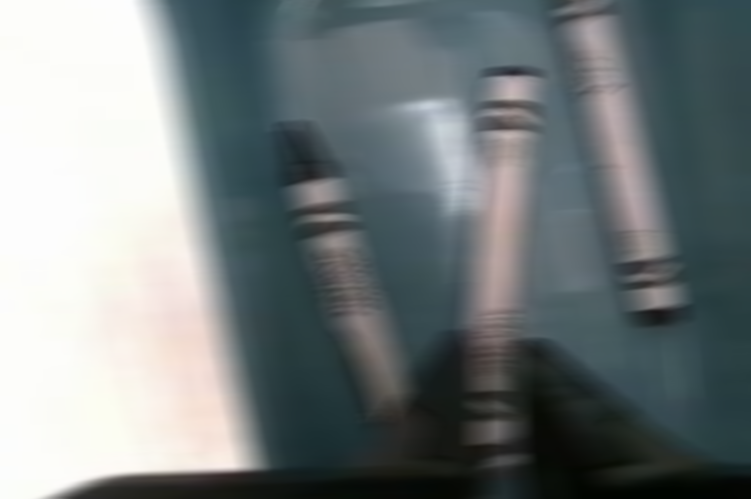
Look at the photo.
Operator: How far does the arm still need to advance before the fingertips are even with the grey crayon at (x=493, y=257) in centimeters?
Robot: Looks like 1.3 cm.
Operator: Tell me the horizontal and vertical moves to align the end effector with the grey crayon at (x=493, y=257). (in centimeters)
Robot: The offset is 0.1 cm left and 1.7 cm up.
